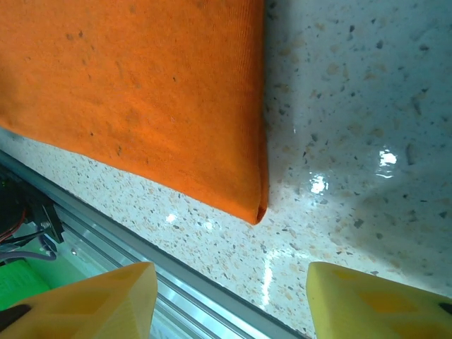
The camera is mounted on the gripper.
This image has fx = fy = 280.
What distance along the pointing axis separates the jaws from the orange cloth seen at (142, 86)?
[A] 6 cm
[B] 2 cm
[C] 4 cm
A
The orange cloth - up or down from the gripper axis in the wrist image?
[A] down
[B] up
B
If you want to line up with the orange cloth, is it a left or a right move?
[A] right
[B] left
B
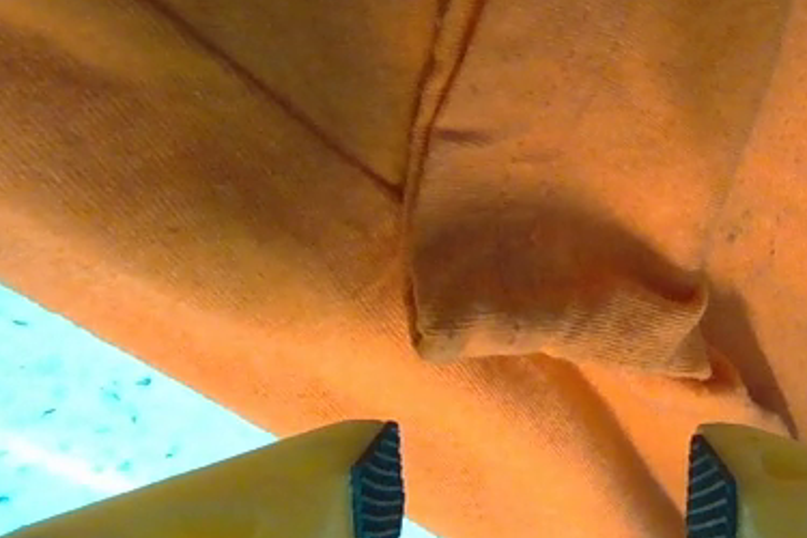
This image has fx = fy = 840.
What distance along the pointing axis separates the jaws from the cloth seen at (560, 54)?
[A] 9 cm
[B] 4 cm
[C] 6 cm
[D] 14 cm
B
The cloth - up or down from the gripper axis in the wrist image?
[A] up
[B] down
A
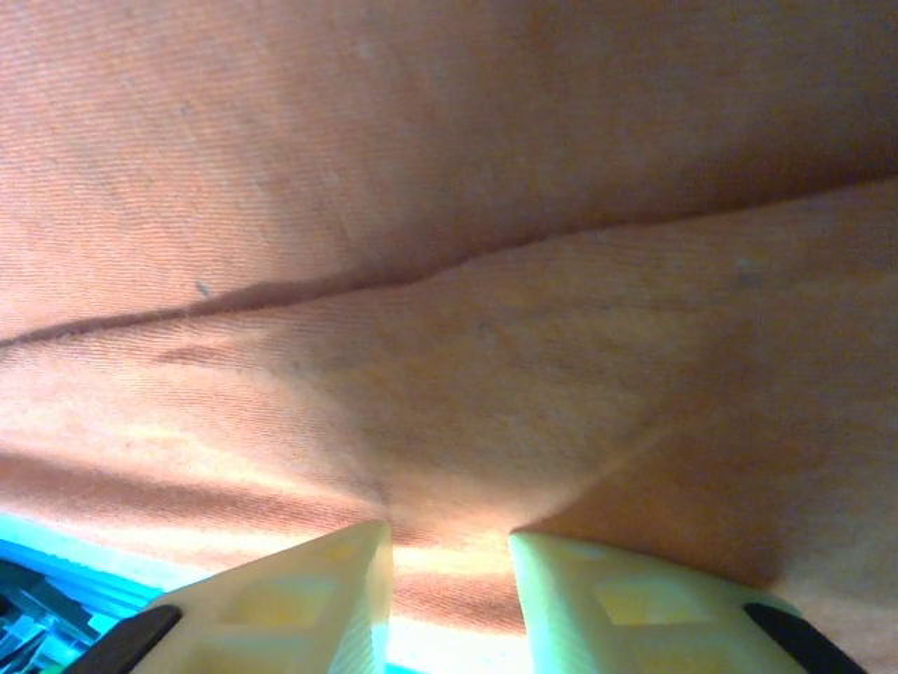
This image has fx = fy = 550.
The cloth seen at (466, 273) - up or down from the gripper axis in the wrist image?
[A] down
[B] up
B
